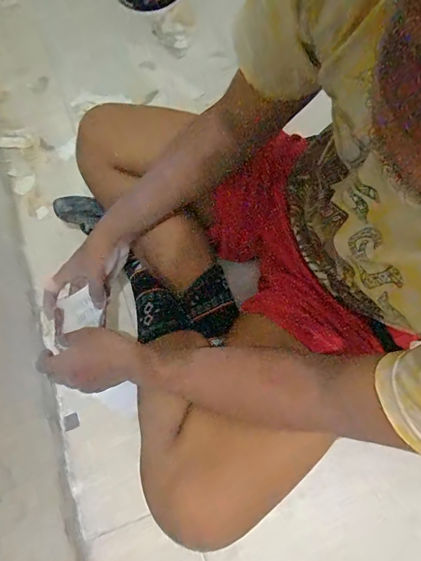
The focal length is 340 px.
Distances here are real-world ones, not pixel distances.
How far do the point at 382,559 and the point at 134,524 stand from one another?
39.7 cm

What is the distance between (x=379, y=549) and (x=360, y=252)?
1.747 ft

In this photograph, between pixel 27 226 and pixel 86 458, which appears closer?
pixel 86 458

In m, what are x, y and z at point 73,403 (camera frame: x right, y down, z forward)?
(-0.239, 0.215, 0.603)

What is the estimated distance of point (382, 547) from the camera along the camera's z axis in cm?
54.5

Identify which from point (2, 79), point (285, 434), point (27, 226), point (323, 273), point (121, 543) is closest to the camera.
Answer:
point (285, 434)

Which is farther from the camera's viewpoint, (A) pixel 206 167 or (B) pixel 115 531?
(B) pixel 115 531

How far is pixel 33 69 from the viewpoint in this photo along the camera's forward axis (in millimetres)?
877

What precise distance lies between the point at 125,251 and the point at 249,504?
362mm

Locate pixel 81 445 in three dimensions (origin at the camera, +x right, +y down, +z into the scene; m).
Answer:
(-0.219, 0.281, 0.586)

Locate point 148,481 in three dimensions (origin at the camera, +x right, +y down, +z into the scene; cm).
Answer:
(-7.1, 23.2, 39.4)

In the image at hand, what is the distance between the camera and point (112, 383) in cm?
44.7

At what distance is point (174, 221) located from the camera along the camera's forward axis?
518 mm

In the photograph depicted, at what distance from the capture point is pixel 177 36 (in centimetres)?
88.5

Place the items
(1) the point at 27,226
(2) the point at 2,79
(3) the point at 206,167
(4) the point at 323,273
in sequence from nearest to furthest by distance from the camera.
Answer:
1. (4) the point at 323,273
2. (3) the point at 206,167
3. (1) the point at 27,226
4. (2) the point at 2,79

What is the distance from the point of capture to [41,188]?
27.92 inches

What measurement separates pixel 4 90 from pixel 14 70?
6.1 cm

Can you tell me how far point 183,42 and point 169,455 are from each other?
95.5 cm

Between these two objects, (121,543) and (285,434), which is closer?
(285,434)

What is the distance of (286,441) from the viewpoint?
37.6 cm

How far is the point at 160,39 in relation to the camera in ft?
2.846

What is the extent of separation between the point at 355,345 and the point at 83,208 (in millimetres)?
492

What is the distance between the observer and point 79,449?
0.583m
